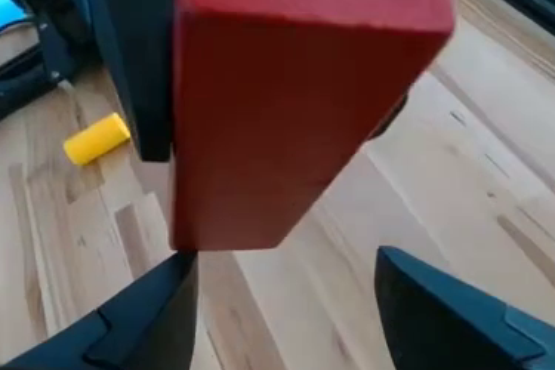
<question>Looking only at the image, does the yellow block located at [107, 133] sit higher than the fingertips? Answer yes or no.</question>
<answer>Yes.</answer>
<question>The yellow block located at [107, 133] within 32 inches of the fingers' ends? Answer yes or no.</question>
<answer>yes</answer>
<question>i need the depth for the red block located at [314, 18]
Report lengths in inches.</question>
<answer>The depth is 1.9 inches.</answer>
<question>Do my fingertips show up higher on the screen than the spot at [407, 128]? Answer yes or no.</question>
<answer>No.</answer>
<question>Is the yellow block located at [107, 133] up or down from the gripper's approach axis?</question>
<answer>Go down.</answer>
